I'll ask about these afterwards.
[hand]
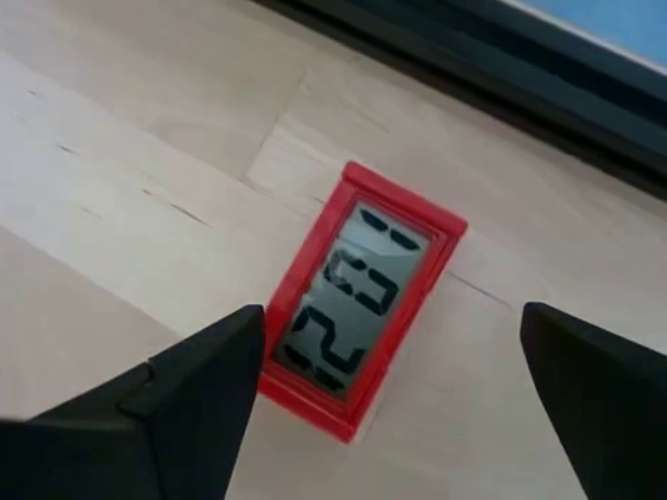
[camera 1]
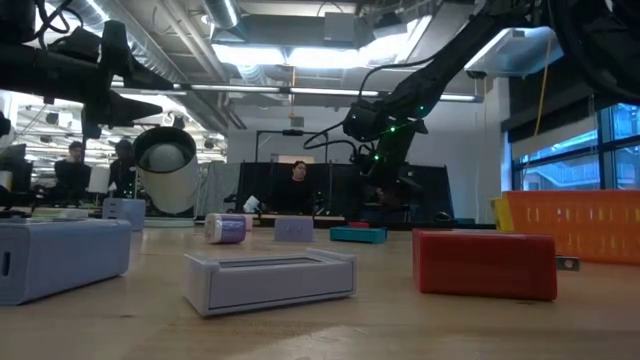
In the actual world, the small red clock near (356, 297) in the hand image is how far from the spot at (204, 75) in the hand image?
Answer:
8.5 centimetres
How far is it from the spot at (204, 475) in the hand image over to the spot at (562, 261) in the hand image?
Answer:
10.2 centimetres
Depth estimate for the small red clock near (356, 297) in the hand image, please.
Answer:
11.5 centimetres
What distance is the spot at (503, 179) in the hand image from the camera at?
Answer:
12.7 centimetres
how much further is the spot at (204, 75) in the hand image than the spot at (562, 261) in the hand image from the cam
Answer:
2.0 centimetres
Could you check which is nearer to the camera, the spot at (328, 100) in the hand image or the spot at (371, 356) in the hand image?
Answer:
the spot at (371, 356) in the hand image
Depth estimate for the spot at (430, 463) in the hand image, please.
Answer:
12.0 centimetres
